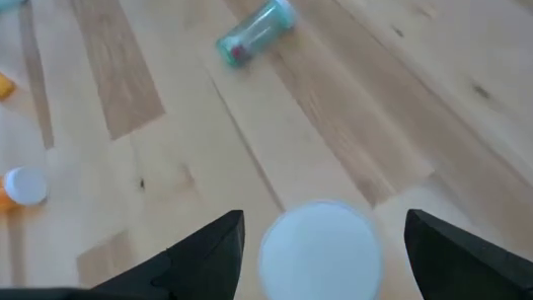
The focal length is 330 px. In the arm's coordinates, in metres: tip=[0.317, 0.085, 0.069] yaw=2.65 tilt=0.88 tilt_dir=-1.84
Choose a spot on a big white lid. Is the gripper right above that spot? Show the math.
Big white lid: at (320, 263)
Going straight down, the gripper lands at: (335, 237)
Error right in the image ≈ -0.005 m
Error up in the image ≈ -0.010 m
Image right, in the arm's axes = (cos(yaw), sin(yaw)) = (cos(2.65), sin(2.65)) = (-0.882, 0.472)
Image up, in the arm's axes = (-sin(yaw), cos(yaw)) = (-0.472, -0.882)
Move = error right * image right + error up * image up = -0.005 * (-0.882, 0.472) + (-0.010) * (-0.472, -0.882) = (0.009, 0.006) m
Goal = tip + move = (0.317, 0.085) + (0.009, 0.006) = (0.326, 0.091) m
Distance to move = sqrt(0.009^2 + 0.006^2) = 0.011 m
Lined up (within 0.02 m)? 0.011 < 0.02, so yes
